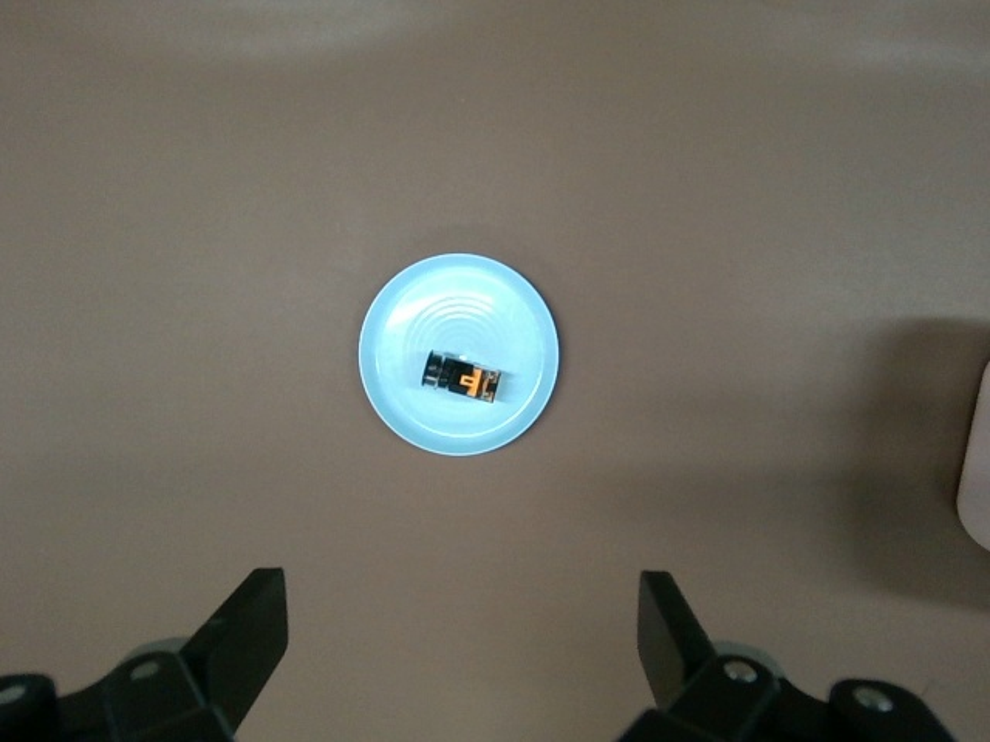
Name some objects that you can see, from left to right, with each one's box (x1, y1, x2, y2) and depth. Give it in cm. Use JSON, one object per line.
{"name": "light blue plate", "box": [359, 254, 558, 456], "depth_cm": 55.9}
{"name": "black battery", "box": [421, 351, 501, 402], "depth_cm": 53.4}

